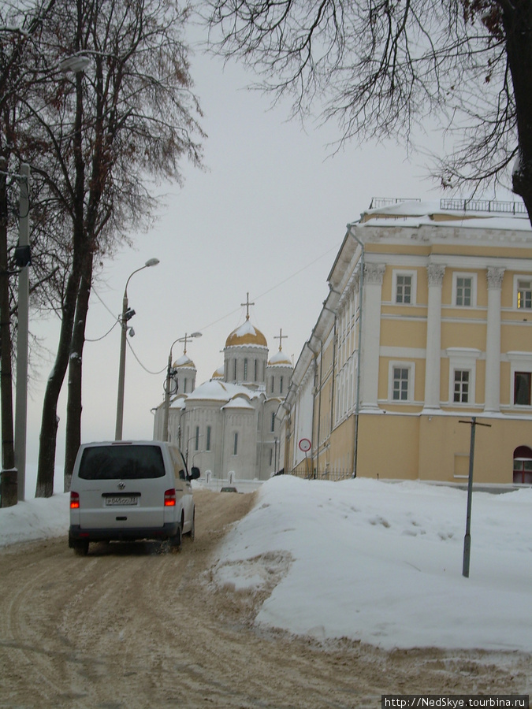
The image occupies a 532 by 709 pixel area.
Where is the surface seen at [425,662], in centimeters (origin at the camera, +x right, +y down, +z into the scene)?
(113, 217, 641)

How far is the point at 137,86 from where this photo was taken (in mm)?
21938

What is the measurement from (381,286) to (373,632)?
32194 millimetres

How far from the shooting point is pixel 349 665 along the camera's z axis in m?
6.49

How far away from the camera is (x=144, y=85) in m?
21.4

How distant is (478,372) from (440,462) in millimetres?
4264

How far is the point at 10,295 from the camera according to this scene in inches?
923

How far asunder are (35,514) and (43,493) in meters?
3.83

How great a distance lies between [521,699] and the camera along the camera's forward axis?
216 inches

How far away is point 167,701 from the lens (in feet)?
17.7

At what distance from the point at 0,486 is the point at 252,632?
1096 cm

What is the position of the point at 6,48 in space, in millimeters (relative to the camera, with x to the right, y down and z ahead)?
(-4954, -5850, 17375)

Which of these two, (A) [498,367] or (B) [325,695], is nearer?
(B) [325,695]

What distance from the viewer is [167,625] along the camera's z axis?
7.85 m

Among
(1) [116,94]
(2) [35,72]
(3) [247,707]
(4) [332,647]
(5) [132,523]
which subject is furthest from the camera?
(1) [116,94]

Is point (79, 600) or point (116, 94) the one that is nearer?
point (79, 600)

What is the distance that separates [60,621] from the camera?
791cm

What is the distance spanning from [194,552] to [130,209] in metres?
10.6

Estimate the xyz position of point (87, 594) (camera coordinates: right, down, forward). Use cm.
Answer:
(-188, 253, 958)

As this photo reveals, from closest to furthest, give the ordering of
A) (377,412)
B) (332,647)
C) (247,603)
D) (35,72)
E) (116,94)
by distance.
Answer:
1. (332,647)
2. (247,603)
3. (35,72)
4. (116,94)
5. (377,412)

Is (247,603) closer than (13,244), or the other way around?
(247,603)

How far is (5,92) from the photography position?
17.3 metres

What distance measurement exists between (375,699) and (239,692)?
2.77 feet
